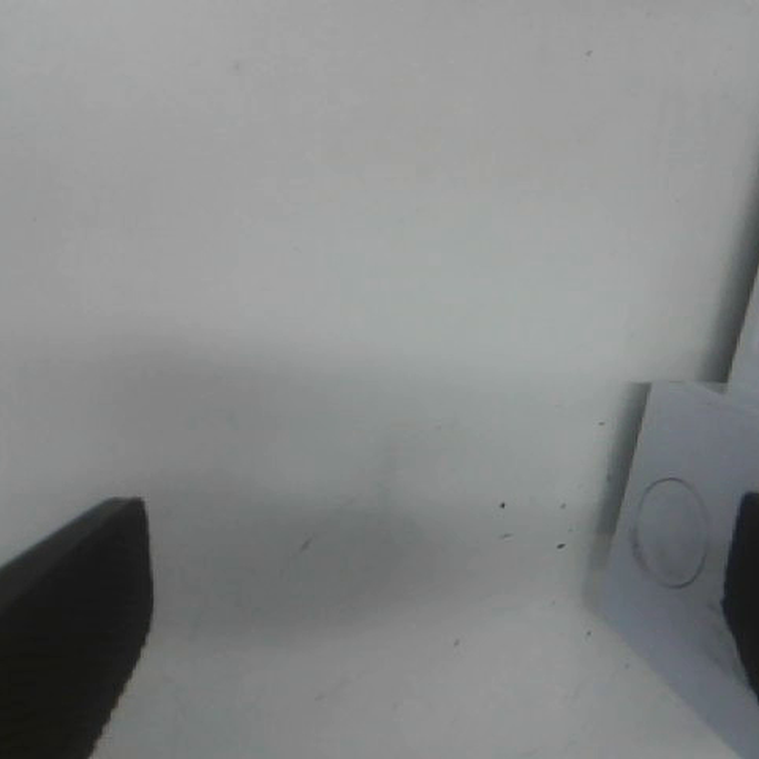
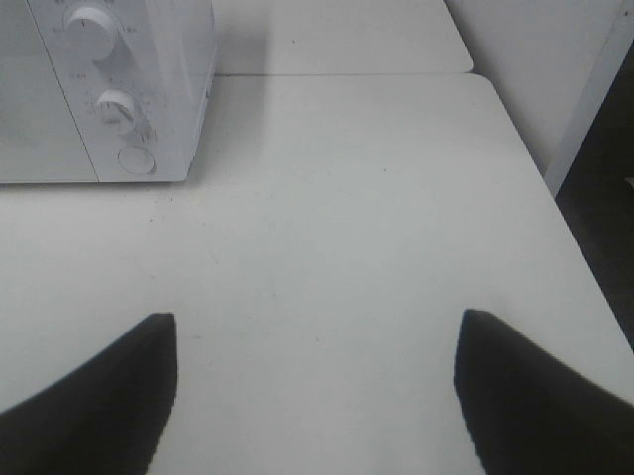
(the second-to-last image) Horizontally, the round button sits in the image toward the right.
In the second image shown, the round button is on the left.
